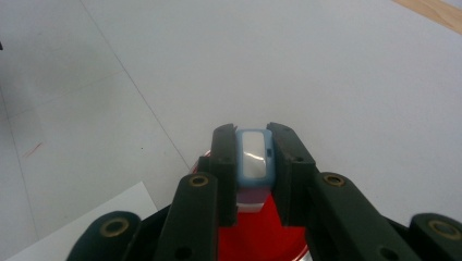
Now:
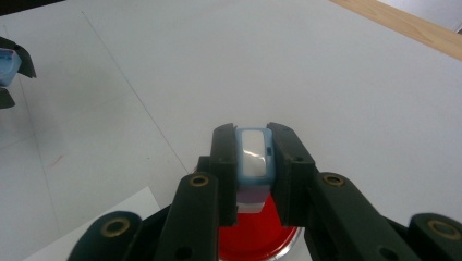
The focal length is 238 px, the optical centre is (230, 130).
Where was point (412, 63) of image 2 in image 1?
[434, 49]
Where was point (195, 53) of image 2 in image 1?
[195, 30]
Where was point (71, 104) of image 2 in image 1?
[52, 84]
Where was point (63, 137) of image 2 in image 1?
[43, 122]
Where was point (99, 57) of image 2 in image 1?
[85, 30]
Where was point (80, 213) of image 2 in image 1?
[62, 212]
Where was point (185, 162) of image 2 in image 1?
[185, 154]
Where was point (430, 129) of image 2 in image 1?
[457, 123]
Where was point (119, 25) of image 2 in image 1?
out of view
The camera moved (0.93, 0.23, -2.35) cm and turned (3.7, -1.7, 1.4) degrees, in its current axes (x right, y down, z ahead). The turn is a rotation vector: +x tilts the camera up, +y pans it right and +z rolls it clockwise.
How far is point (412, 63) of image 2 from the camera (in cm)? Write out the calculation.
In image 1: (434, 49)
Lens distortion: small
With the camera's turn undone = (434, 49) rotated by (-3.7, 1.7, -1.4) degrees = (440, 59)
Parallax in x = 440 - 412 = 28 px
Pixels from centre = 440 - 230 = 210 px
Depth = (focal length * move right - pixels from centre * move ahead) / parallax = (238 * 0.93 - 210 * (-2.35)) / 28 = (221.34 - (-493.5)) / 28 = 714.84 / 28 = 25.5 cm
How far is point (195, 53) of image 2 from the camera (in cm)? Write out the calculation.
In image 1: (195, 30)
Lens distortion: small
With the camera's turn undone = (195, 30) rotated by (-3.7, 1.7, -1.4) degrees = (201, 49)
Parallax in x = 201 - 195 = 6 px, too small to triangulate
Estimated depth ~ 26.9 cm
